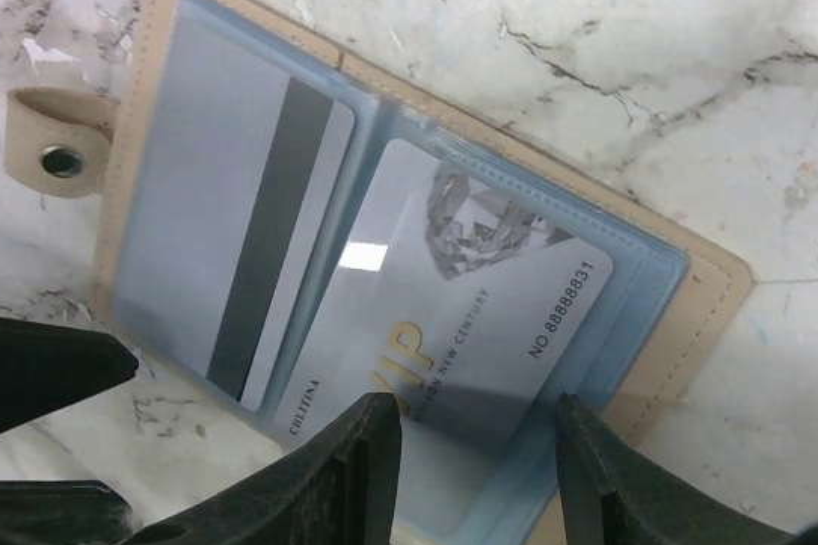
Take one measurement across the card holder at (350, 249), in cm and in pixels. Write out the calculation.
True span: about 16.2 cm
Edges: (111, 150), (641, 434)
Apparent span = sqrt((641 - 111)^2 + (434 - 150)^2) = 601 px
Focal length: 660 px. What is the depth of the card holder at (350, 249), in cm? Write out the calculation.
Distance = focal length * true span / apparent span = 660 * 16.2 / 601 = 17.8 cm
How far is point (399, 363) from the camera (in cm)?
16.6
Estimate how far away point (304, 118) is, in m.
0.157
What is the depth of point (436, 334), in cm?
16.0
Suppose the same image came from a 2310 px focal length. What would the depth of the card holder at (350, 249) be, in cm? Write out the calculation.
Distance = focal length * true span / apparent span = 2310 * 16.2 / 601 = 62.3 cm
